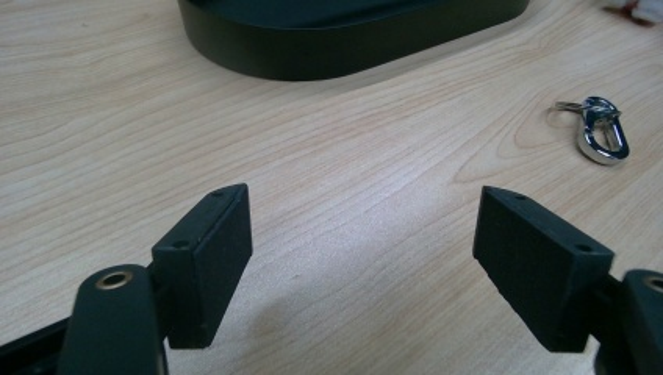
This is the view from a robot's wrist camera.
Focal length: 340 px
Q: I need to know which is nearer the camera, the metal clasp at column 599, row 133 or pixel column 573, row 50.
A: the metal clasp at column 599, row 133
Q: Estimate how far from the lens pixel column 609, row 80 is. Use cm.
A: 21.6 centimetres
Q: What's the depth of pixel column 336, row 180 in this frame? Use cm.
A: 15.4 centimetres
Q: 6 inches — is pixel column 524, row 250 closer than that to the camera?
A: yes
